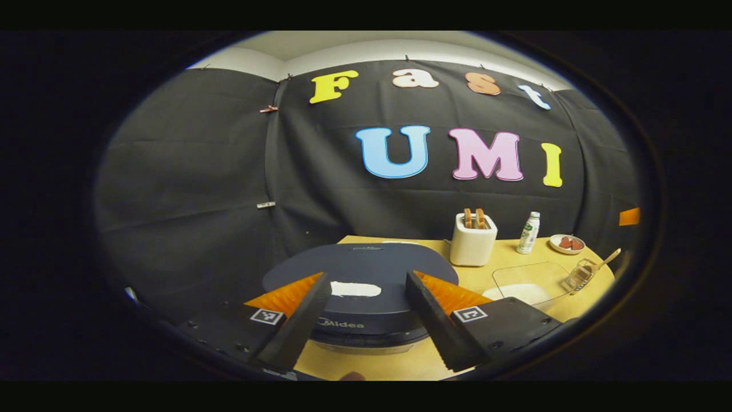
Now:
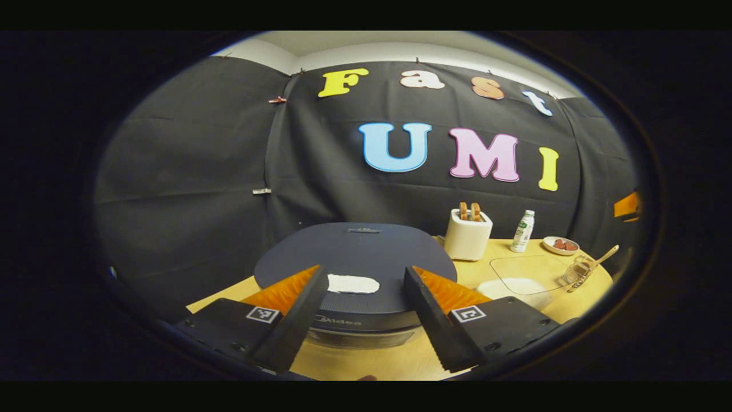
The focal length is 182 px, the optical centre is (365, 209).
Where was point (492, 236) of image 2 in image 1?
[498, 238]
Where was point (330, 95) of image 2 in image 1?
[322, 101]
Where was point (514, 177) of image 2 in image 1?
[518, 176]
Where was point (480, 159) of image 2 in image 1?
[482, 159]
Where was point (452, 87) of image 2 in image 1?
[446, 84]
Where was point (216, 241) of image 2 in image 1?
[226, 257]
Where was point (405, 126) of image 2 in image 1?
[402, 129]
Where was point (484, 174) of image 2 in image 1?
[487, 174]
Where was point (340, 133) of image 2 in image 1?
[337, 140]
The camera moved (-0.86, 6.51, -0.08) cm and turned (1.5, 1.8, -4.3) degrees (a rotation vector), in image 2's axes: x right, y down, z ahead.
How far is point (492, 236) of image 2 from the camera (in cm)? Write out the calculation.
Same point in image 1: (498, 238)
Lens distortion: too large to triangulate
Depth by eye ~ 75.2 cm
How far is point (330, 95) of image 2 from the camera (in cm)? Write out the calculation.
Same point in image 1: (322, 101)
Lens distortion: too large to triangulate
Depth by eye ~ 79.0 cm
